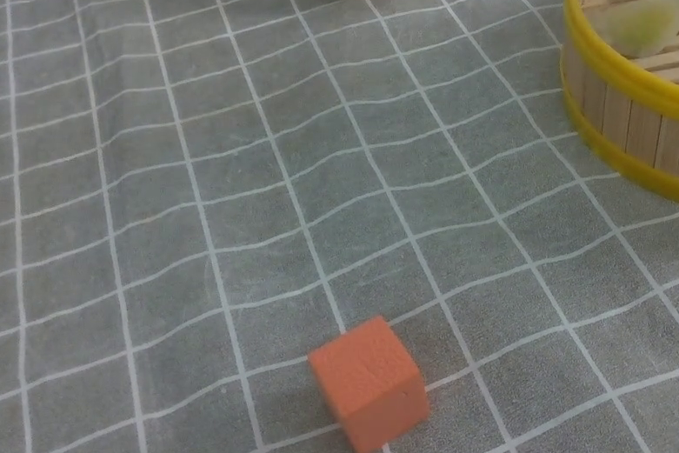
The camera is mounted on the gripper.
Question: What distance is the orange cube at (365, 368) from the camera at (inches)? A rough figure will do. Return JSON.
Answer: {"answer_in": 12}

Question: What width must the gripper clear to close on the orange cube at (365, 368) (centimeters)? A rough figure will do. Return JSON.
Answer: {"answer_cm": 4}

